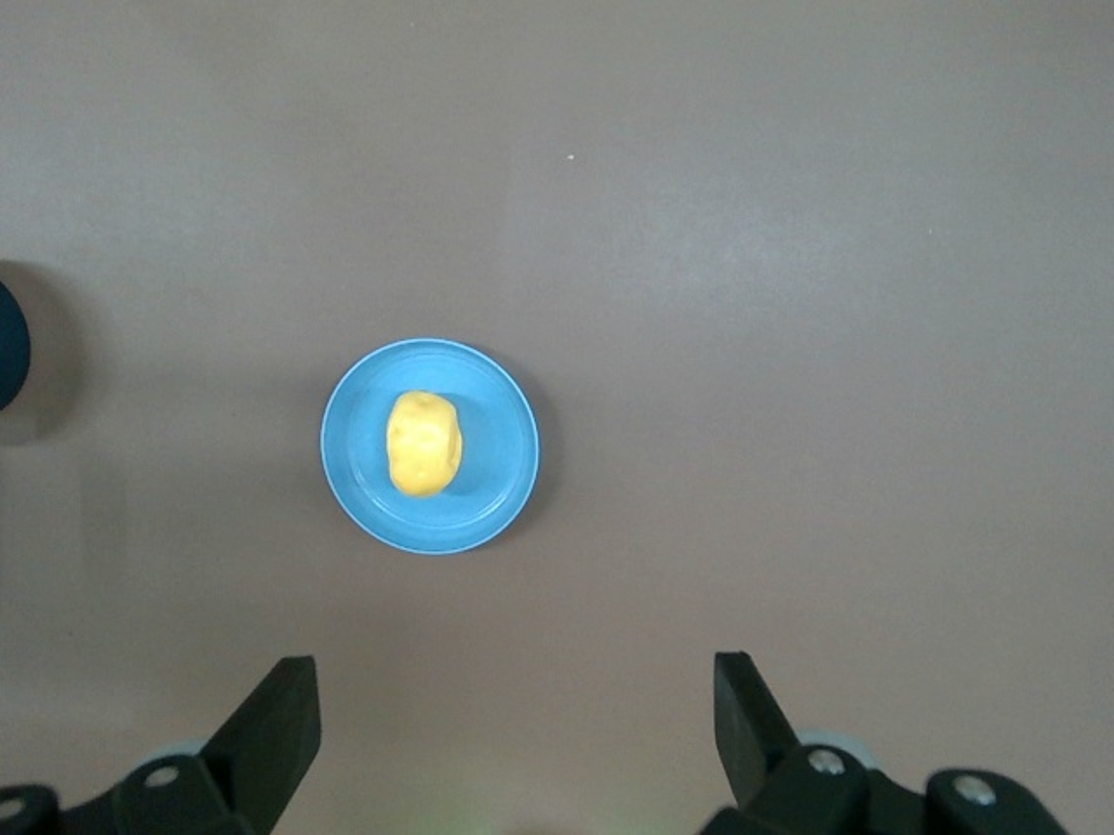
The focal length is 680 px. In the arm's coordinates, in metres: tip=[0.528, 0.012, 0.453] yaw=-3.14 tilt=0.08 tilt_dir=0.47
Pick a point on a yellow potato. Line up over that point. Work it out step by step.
Yellow potato: pixel (423, 430)
Where the gripper would land: (581, 409)
Error right in the image: about -0.129 m
Error up in the image: about -0.009 m
Image right, in the arm's axes = (cos(yaw), sin(yaw)) = (cos(-3.14), sin(-3.14)) = (-1.000, -0.002)
Image up, in the arm's axes = (-sin(yaw), cos(yaw)) = (0.002, -1.000)
Move = error right * image right + error up * image up = -0.129 * (-1.000, -0.002) + (-0.009) * (0.002, -1.000) = (0.129, 0.009) m
Target = tip + move = (0.528, 0.012) + (0.129, 0.009) = (0.657, 0.021) m
Distance to move = sqrt(0.129^2 + 0.009^2) = 0.129 m
Lined up before the move (within 0.02 m)? 0.129 >= 0.02, so no
